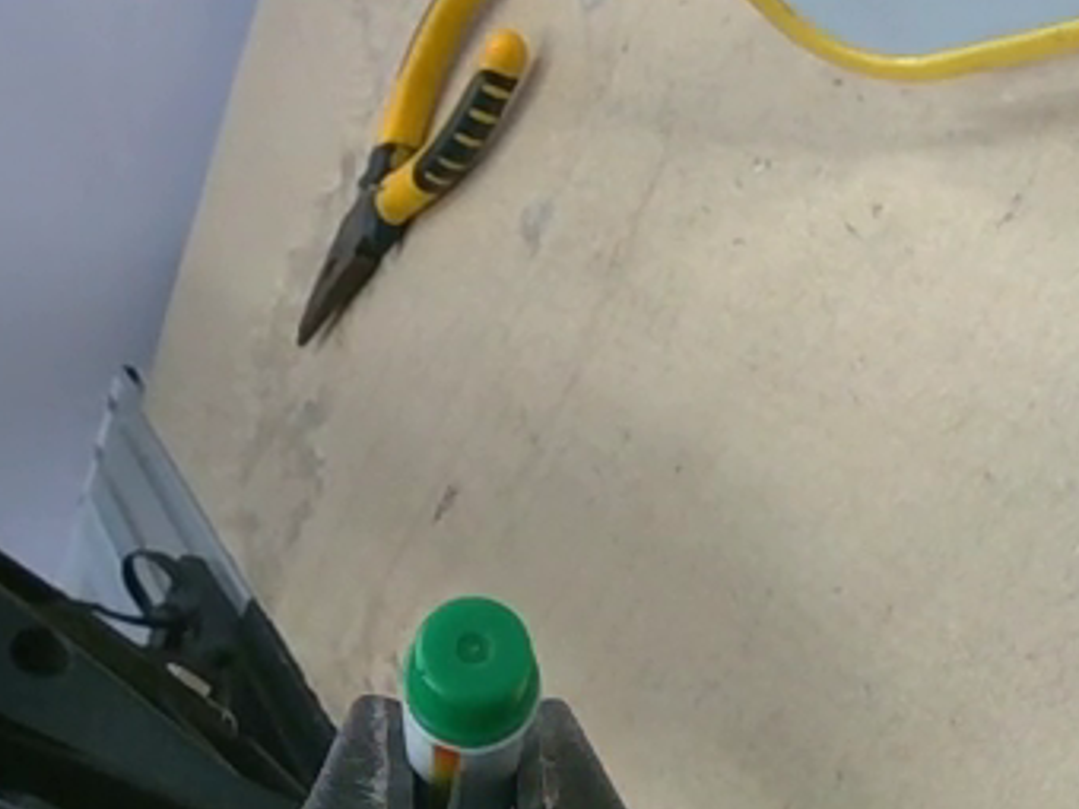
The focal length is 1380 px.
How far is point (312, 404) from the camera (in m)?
0.527
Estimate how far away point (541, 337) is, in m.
0.392
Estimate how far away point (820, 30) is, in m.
0.258
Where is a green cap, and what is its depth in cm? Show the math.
Location: (474, 686)
Endpoints: (471, 598), (471, 747)
Size in pixels = 747 - 598 = 149 px
Actual size ≈ 1.2 cm
Distance = focal length * actual size / size in pixels = 1380 * 1.2 / 149 = 11.1 cm
